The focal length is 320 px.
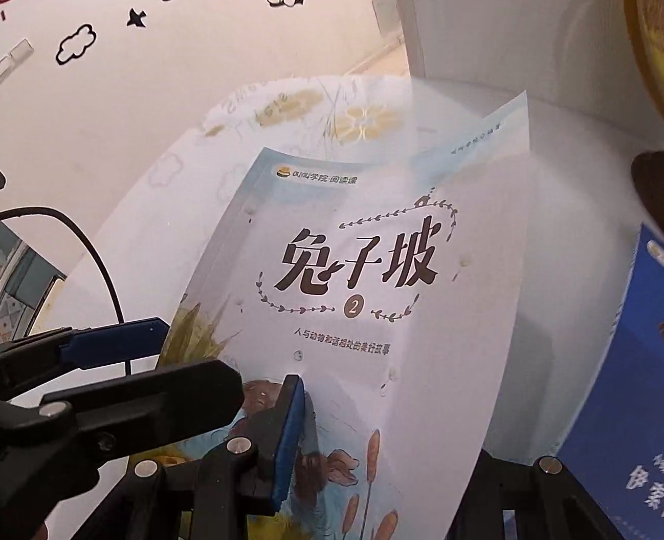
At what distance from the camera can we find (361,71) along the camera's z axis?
2.078 metres

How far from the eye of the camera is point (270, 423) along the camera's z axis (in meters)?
0.083

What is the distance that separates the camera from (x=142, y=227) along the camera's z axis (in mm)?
275

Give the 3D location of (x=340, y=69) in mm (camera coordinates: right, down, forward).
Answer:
(49, -1407, 1894)

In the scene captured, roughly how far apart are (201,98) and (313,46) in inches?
34.77

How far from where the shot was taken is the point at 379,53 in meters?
2.158

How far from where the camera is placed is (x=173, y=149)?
0.366 meters

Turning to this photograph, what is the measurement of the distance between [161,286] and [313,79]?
318 mm

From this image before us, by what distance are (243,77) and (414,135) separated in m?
1.465

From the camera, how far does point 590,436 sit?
3.27 inches

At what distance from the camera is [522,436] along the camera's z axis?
0.102 m

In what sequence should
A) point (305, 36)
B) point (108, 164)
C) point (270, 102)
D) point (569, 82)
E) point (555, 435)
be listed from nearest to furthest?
1. point (555, 435)
2. point (569, 82)
3. point (270, 102)
4. point (108, 164)
5. point (305, 36)

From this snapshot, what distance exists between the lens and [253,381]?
4.88 inches

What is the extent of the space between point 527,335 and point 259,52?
5.678ft

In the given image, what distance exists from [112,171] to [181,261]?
3.571ft

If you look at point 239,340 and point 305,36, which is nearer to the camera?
point 239,340

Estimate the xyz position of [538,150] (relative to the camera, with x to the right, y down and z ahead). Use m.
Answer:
(0.157, -0.098, 0.195)

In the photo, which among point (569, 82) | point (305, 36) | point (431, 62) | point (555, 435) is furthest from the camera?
point (305, 36)

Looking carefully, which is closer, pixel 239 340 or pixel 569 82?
pixel 239 340

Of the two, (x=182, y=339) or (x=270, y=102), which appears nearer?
(x=182, y=339)

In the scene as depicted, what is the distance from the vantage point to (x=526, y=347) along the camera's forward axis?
0.124 metres

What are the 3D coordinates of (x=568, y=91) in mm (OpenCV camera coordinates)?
(236, -194, 217)
